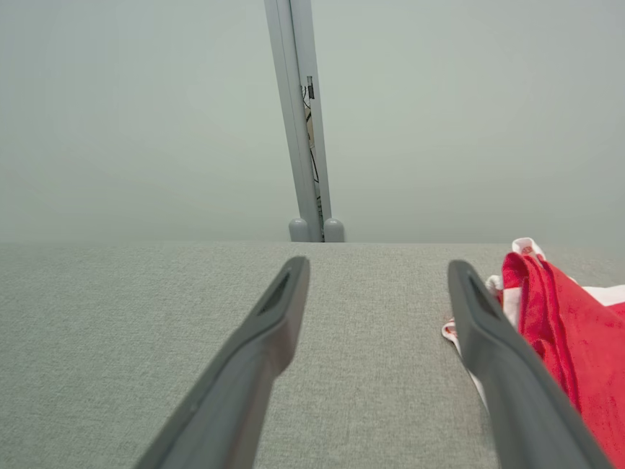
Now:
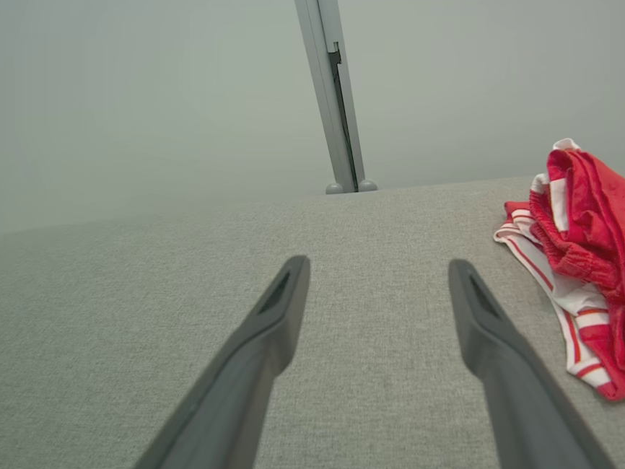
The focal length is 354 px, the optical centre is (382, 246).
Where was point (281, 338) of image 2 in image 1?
on the gripper
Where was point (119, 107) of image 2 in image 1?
[72, 117]
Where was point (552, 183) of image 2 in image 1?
[506, 291]
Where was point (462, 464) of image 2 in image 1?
out of view
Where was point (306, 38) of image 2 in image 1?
[278, 69]
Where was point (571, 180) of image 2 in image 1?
[526, 294]
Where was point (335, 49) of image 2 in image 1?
[309, 83]
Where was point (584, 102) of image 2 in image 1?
[560, 163]
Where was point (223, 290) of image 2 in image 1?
[118, 371]
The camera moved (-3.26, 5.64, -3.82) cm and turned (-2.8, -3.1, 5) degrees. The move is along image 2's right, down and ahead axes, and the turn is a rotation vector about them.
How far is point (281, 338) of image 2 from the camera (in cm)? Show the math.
In image 1: it moves with the camera, so can't triangulate
Depth ≈ 8.1 cm
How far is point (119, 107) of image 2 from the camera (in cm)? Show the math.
In image 1: (72, 117)
Lens distortion: too large to triangulate
Depth ≈ 68.2 cm
